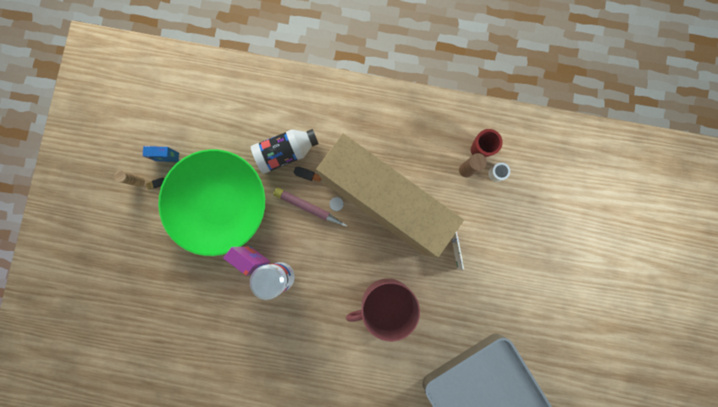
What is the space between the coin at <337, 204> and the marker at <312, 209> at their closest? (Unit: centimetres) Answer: 0.9 cm
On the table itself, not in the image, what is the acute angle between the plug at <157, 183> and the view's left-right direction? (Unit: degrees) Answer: 18°
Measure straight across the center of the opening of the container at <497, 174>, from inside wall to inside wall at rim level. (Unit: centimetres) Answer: 2.4 cm
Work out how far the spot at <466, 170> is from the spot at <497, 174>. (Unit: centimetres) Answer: 8.2 cm
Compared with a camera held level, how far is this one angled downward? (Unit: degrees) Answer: 85°
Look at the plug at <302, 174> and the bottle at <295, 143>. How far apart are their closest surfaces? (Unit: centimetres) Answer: 1.2 cm
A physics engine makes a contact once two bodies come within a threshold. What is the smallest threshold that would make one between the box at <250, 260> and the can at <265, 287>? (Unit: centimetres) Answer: 0.5 cm
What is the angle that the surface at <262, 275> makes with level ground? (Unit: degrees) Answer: 0°
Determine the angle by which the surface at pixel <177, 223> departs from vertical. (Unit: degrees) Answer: 43°
